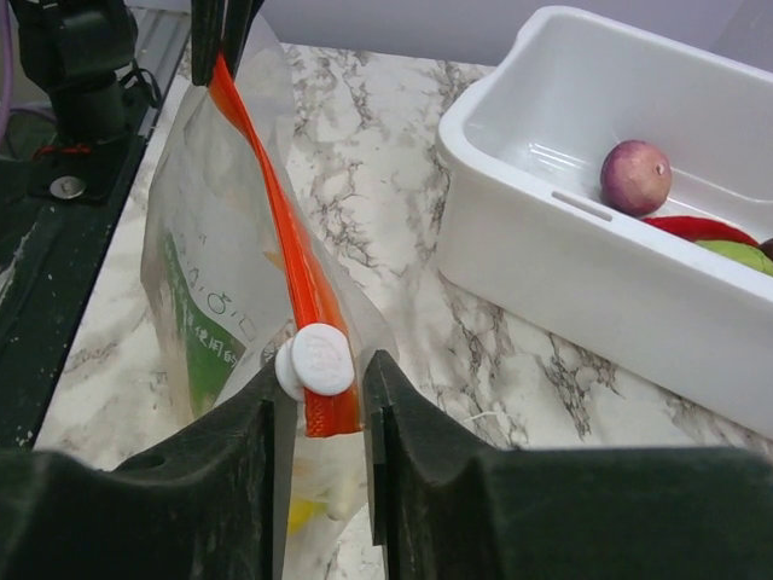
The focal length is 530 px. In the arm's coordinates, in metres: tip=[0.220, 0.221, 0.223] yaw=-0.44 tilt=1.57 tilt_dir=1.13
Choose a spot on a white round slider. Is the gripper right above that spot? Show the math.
White round slider: pixel (324, 359)
Spot straight below the gripper: (331, 358)
Offset right in the picture ≈ -0.004 m
Offset up in the picture ≈ -0.016 m
Picture right, in the arm's axes = (cos(yaw), sin(yaw)) = (cos(-0.44), sin(-0.44)) = (0.905, -0.426)
Picture up, in the arm's axes = (-sin(yaw), cos(yaw)) = (0.426, 0.905)
Move = offset right · picture right + offset up · picture up = -0.004 · (0.905, -0.426) + (-0.016) · (0.426, 0.905) = (-0.010, -0.013) m
Goal = tip + move = (0.220, 0.221) + (-0.010, -0.013) = (0.210, 0.208) m
Length of the move = √((-0.010)² + (-0.013)²) = 0.016 m
Lined up (within 0.02 m)? 0.016 < 0.02, so yes
